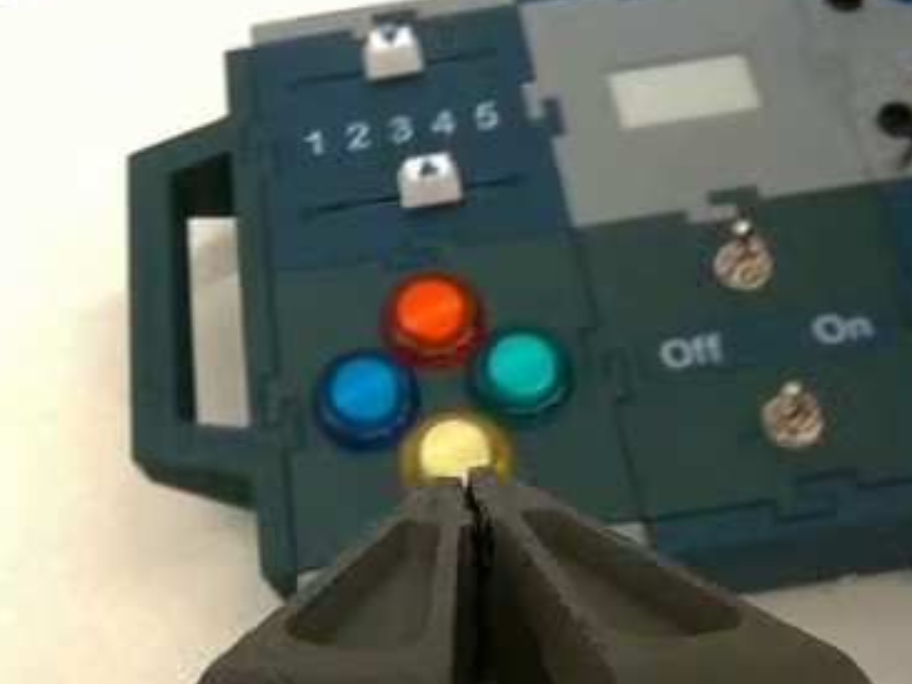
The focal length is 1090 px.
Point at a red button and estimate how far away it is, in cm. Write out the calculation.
Location: (431, 313)
Opposite edges: (386, 320), (478, 320)
Span in pixels = 478 - 386 = 92 px
Physical span ≈ 2.9 cm
Distance = focal length · physical span / span in pixels = 1090 · 2.9 / 92 = 34.4 cm
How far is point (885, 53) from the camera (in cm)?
37.7
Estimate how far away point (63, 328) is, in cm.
45.8
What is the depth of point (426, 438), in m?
0.318
